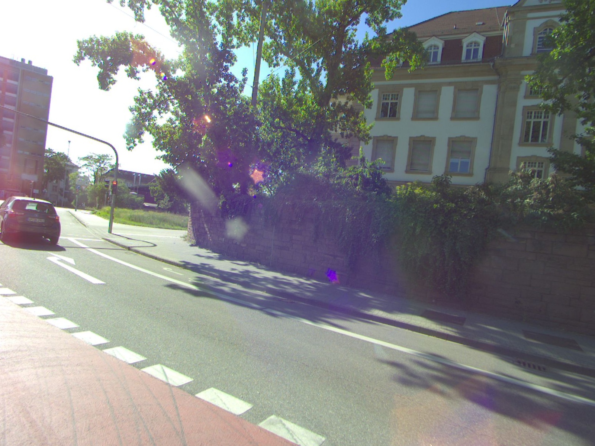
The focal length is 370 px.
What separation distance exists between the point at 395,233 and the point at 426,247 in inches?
40.6

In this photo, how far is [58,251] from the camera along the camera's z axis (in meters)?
11.5

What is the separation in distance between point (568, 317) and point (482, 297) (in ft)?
5.62

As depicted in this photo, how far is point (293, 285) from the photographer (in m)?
10.4

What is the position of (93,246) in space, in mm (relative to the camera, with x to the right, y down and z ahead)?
(-8270, 923, 14421)

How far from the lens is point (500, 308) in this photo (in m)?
9.17

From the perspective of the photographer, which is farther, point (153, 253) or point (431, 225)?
point (153, 253)

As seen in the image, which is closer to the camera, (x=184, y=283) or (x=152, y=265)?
(x=184, y=283)

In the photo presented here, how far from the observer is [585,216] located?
8358mm

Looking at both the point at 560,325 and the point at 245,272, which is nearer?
the point at 560,325

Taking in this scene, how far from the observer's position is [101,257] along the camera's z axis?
11.7 m

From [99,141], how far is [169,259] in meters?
12.2

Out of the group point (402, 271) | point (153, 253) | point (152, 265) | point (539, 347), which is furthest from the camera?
point (153, 253)

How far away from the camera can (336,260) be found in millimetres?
11653

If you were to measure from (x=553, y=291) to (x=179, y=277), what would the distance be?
9.21 metres

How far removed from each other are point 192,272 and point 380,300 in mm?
5778

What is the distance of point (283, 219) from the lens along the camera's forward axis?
1348 cm

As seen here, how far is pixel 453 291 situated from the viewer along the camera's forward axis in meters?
9.46

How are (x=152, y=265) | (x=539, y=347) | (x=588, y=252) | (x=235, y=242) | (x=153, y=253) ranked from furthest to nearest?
1. (x=235, y=242)
2. (x=153, y=253)
3. (x=152, y=265)
4. (x=588, y=252)
5. (x=539, y=347)

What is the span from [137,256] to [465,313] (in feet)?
36.4

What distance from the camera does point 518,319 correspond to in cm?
899

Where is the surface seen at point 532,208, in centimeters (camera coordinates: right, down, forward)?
(551, -32, 895)

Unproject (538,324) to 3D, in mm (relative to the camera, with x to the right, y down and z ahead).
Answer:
(5581, 2279, 8769)
